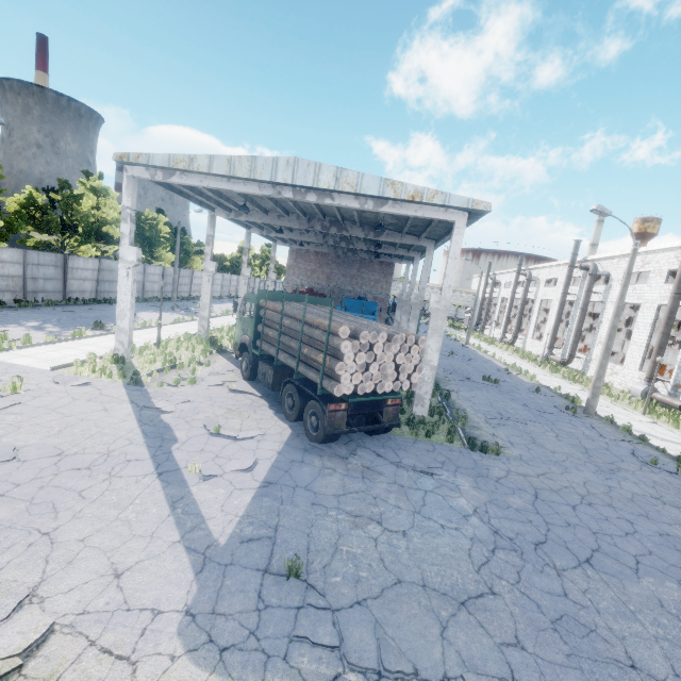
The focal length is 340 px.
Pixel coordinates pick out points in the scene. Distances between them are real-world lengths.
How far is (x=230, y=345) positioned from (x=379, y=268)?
1833 centimetres

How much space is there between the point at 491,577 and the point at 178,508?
585 cm

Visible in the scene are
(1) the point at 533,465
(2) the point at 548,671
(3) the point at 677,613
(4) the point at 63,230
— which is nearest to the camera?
(2) the point at 548,671

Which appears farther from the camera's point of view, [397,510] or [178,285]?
[178,285]

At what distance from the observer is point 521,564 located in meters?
6.43

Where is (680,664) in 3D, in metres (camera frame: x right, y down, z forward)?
(4.93, 4.70, 4.94)

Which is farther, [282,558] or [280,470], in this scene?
[280,470]

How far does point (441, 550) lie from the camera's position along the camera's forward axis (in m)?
6.45

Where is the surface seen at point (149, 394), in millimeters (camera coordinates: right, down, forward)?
(-6429, 1809, 11461)

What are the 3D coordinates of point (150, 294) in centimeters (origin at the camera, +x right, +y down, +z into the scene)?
(-2034, -496, 3647)

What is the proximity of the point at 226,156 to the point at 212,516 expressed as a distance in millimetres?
12074

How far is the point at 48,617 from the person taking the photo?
418 cm

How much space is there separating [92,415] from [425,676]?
981 centimetres

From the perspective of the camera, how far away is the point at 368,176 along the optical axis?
40.3 ft

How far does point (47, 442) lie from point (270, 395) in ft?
21.9

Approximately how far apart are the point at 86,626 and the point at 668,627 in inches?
341

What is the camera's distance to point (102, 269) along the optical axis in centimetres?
2958

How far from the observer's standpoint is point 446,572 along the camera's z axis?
594 centimetres

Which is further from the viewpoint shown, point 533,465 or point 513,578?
point 533,465

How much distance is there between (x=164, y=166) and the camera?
13.0 metres

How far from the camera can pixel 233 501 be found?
6.91 metres

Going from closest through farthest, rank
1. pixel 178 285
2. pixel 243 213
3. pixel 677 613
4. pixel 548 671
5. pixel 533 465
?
pixel 548 671
pixel 677 613
pixel 533 465
pixel 243 213
pixel 178 285

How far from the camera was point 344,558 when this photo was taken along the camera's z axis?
5.91m
